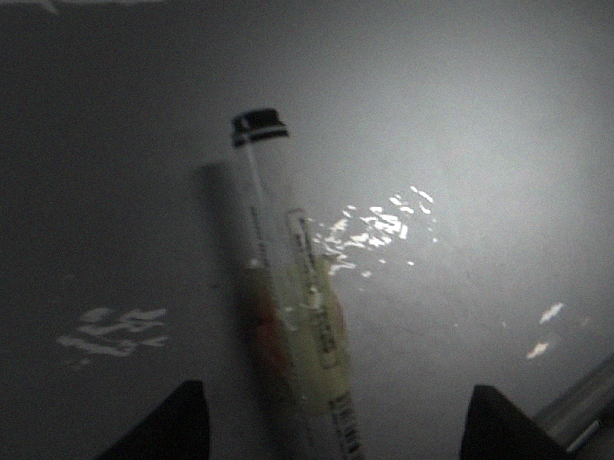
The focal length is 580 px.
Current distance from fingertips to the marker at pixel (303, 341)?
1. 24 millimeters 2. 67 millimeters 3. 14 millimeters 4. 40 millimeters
4.
